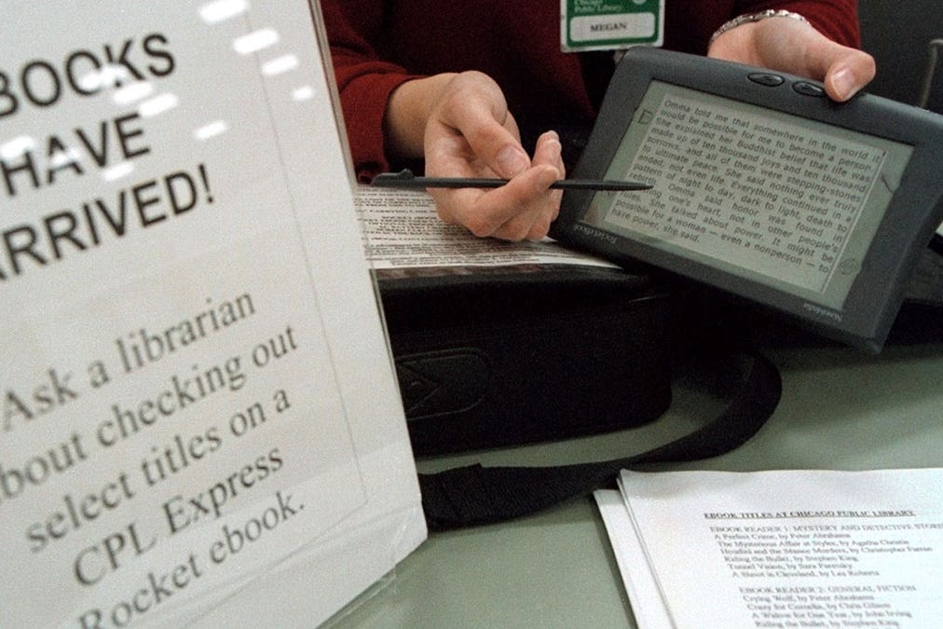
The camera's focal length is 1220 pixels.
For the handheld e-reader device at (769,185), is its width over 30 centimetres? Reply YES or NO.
NO
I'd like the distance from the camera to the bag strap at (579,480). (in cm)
56.6 centimetres
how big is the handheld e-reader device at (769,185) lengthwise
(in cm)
17.9 centimetres
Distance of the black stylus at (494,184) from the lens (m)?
0.621 metres
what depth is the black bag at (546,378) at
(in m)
0.596 metres
